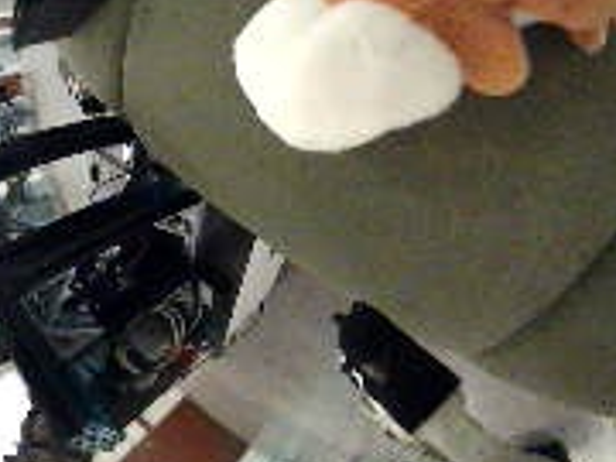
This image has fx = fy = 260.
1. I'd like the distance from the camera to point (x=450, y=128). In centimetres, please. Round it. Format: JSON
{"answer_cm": 13}
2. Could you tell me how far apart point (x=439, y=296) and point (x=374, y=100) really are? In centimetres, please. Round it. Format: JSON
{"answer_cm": 19}
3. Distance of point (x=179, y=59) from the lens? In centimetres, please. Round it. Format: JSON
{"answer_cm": 21}
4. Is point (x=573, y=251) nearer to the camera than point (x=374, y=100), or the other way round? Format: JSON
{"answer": "point (x=374, y=100)"}
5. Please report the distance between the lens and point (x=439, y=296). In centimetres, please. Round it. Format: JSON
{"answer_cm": 20}
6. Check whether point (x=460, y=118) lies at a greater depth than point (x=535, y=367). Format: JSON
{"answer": false}
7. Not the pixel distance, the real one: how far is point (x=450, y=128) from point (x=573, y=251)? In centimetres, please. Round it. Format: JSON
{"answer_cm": 13}
